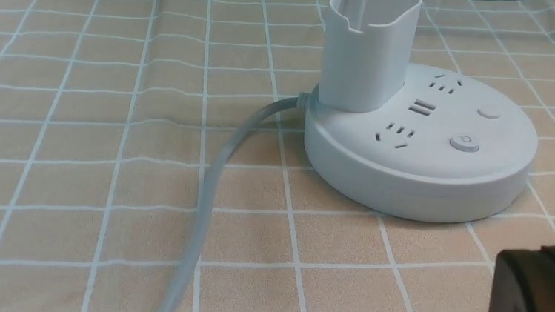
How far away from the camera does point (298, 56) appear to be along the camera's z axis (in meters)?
0.498

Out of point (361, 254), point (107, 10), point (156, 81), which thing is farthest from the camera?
point (107, 10)

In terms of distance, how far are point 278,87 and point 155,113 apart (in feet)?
0.289

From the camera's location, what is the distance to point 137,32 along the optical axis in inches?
20.05

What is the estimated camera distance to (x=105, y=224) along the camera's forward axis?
33.9 centimetres

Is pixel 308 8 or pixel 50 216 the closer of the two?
pixel 50 216

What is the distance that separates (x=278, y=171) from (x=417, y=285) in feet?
0.347

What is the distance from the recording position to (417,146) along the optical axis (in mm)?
357

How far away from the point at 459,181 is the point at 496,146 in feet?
0.130

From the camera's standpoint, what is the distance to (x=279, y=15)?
0.552m

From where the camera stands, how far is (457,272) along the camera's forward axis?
1.082 feet

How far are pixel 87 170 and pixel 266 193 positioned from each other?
100 mm

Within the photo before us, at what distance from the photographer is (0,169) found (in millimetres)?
367

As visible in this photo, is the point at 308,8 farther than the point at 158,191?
Yes

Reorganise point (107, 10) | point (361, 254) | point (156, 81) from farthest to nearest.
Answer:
point (107, 10) → point (156, 81) → point (361, 254)

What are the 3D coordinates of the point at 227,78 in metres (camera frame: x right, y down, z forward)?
(-0.035, -0.054, 0.464)

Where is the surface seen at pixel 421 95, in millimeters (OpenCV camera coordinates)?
(87, -36, 402)

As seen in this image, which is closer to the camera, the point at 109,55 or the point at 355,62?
the point at 355,62

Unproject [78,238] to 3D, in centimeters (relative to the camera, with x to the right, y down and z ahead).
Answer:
(-9.7, 4.0, 33.0)

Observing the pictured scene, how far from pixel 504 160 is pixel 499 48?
7.95 inches

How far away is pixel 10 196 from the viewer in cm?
35.0

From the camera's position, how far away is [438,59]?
50.9 cm

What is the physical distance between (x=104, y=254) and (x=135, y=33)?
233 mm
